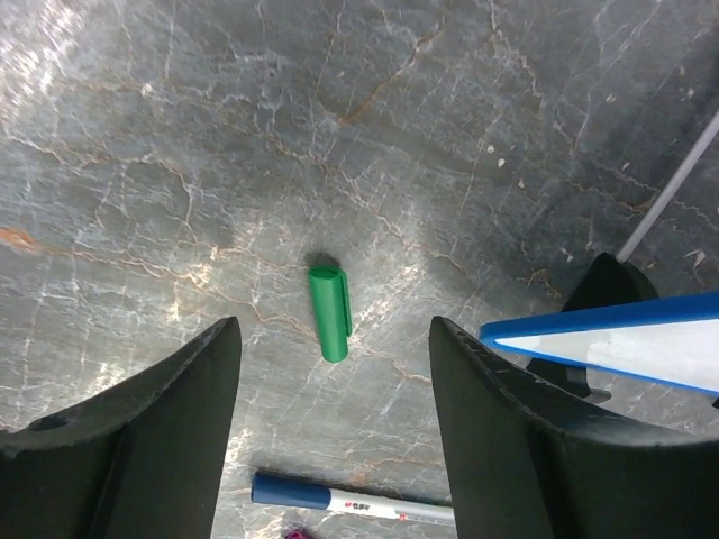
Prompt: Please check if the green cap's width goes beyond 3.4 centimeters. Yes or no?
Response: No

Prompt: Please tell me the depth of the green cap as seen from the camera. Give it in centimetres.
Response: 18.4 centimeters

